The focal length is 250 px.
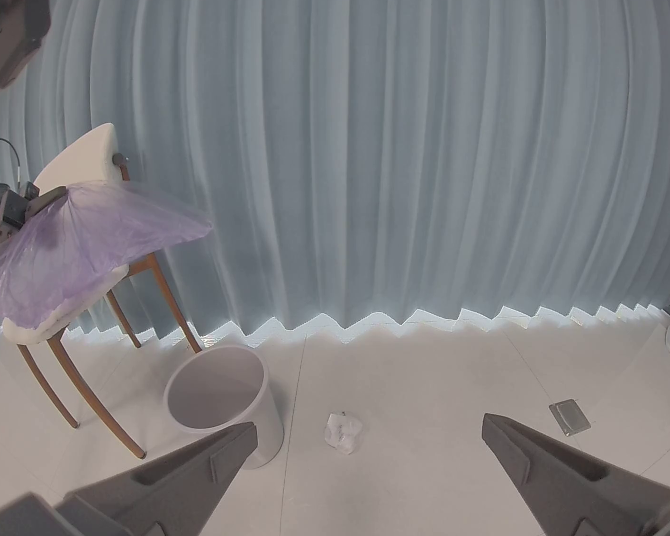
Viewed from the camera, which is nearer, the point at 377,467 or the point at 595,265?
the point at 377,467

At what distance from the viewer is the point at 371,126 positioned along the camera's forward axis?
62.9cm

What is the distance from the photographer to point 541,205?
61.9 centimetres

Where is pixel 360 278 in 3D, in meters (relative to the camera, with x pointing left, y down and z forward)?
(-0.084, 0.033, 0.820)

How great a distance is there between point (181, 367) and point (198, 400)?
3.67 inches

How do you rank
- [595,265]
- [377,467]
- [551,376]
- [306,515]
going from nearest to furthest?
[306,515] → [377,467] → [551,376] → [595,265]

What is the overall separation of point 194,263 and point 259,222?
28.5 centimetres

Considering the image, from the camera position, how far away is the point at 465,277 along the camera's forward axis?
756 millimetres

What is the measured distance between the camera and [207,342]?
88.9 cm

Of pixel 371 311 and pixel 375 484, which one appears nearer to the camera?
pixel 375 484

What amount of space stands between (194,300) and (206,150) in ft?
1.66

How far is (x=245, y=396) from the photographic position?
579 mm

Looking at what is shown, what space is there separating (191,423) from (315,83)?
2.805ft

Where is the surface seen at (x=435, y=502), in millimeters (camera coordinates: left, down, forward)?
(-193, 480, 337)

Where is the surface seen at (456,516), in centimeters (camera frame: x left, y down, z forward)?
(-23.0, 49.6, 29.8)

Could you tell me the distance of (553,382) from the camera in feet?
1.71

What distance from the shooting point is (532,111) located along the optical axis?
507 mm

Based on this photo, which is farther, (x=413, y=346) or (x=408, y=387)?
(x=413, y=346)

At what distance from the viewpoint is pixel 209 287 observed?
0.87 meters

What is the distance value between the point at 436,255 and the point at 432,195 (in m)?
0.21

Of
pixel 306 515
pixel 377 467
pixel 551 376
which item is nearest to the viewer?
pixel 306 515

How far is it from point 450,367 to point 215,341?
2.824 feet

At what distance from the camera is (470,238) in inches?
27.40
